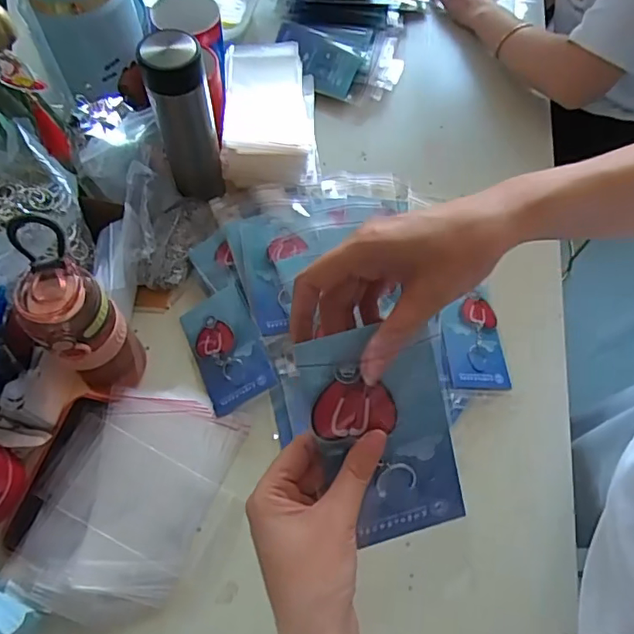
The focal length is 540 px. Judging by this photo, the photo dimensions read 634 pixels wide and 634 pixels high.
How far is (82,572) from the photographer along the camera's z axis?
0.504 m

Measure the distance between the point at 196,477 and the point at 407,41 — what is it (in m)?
0.768

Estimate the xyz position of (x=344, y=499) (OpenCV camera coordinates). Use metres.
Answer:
(0.015, 0.098, 0.291)

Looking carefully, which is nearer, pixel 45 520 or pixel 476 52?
pixel 45 520

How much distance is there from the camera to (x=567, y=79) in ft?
2.526

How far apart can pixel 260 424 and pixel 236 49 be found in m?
0.511

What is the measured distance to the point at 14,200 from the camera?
1.886ft

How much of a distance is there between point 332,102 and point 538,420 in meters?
0.543

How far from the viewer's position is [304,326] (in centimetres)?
32.2

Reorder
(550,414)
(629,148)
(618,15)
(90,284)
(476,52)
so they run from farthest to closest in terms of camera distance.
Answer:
(476,52) → (618,15) → (550,414) → (90,284) → (629,148)

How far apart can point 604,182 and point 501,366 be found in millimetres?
349

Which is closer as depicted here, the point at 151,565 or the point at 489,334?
the point at 151,565

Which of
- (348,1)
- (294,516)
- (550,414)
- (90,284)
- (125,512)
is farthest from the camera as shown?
(348,1)

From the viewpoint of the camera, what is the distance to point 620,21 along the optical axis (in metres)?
0.729

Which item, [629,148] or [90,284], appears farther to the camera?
[90,284]

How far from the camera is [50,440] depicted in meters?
0.569

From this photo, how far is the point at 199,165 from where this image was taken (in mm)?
669

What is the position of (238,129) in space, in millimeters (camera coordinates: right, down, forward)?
(-109, -261, 750)

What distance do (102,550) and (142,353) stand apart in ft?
0.680

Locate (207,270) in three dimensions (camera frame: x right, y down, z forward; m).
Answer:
(-0.131, -0.055, 0.647)

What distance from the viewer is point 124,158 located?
633 mm

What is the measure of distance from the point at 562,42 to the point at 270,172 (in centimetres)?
47.3

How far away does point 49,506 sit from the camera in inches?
20.72
